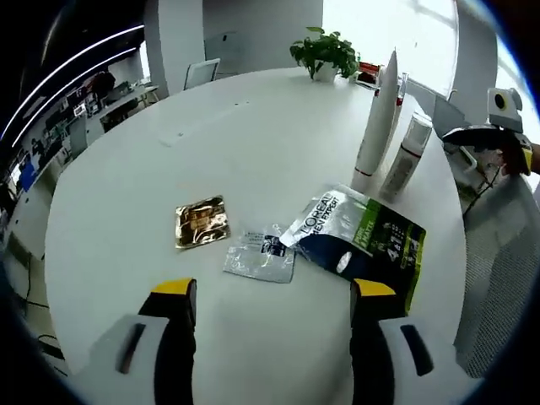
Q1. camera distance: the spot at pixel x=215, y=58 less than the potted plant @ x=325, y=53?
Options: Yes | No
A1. No

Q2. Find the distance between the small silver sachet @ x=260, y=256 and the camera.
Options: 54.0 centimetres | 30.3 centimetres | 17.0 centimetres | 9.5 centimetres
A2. 17.0 centimetres

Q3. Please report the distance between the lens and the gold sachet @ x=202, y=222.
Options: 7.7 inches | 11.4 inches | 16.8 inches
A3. 7.7 inches

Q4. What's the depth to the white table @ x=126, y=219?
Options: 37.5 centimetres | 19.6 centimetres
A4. 19.6 centimetres

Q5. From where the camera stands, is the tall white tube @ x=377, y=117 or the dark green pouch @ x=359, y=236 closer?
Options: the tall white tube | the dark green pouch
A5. the tall white tube

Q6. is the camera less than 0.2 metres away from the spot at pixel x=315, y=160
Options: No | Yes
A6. No

